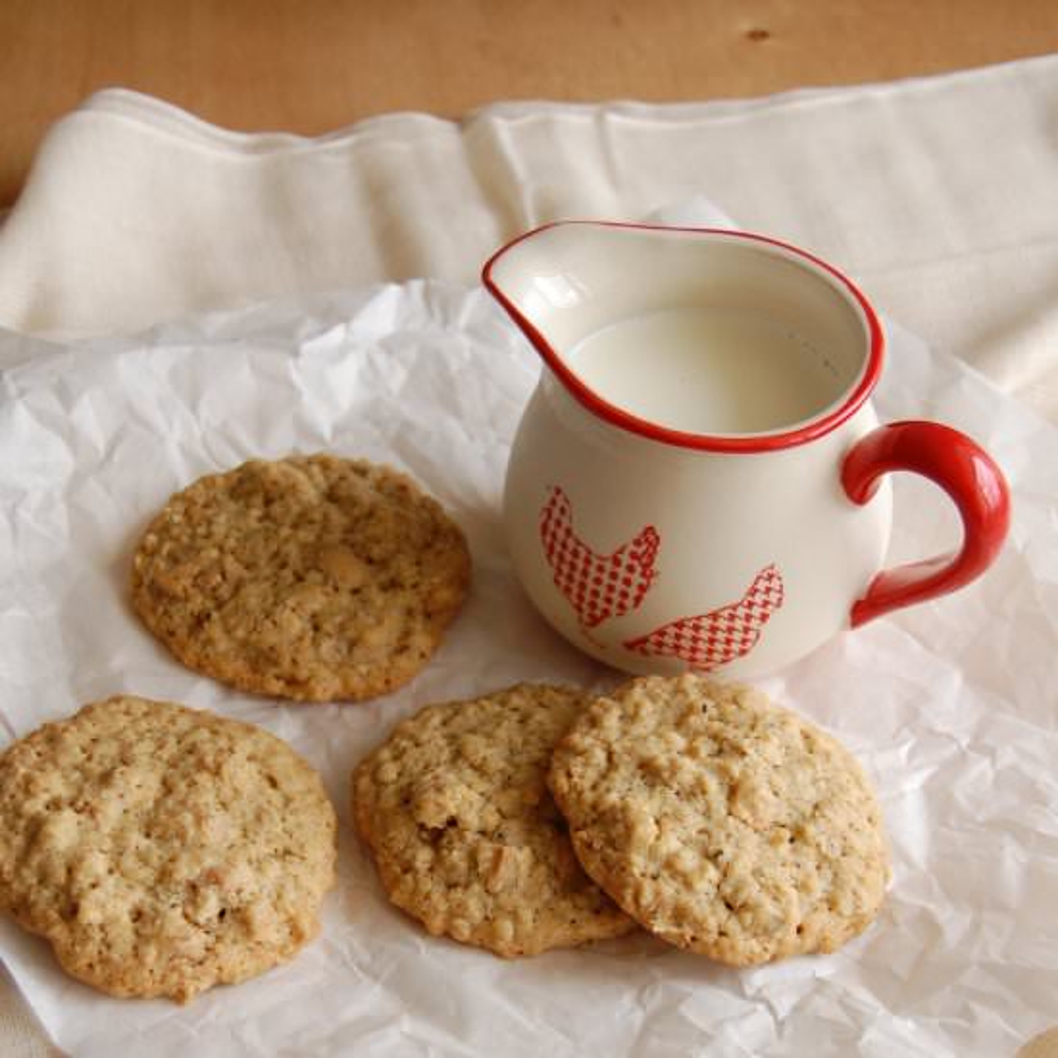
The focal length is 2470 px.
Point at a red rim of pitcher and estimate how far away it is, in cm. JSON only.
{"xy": [701, 437], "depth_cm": 57.4}
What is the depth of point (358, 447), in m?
0.704
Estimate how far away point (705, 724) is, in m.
0.594
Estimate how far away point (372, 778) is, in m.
0.603
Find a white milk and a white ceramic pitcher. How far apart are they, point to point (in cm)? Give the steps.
White milk: pixel (706, 370), depth ≈ 61.7 cm
White ceramic pitcher: pixel (714, 449), depth ≈ 57.4 cm
Offset across the image ≈ 2.1 cm
Depth offset = 61.7 − 57.4 = 4.3 cm
Distance = √(offset across the image² + depth offset²) = √(2.1² + 4.3²) = 4.8 cm
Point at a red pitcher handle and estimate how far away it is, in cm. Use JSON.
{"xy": [957, 483], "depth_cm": 58.4}
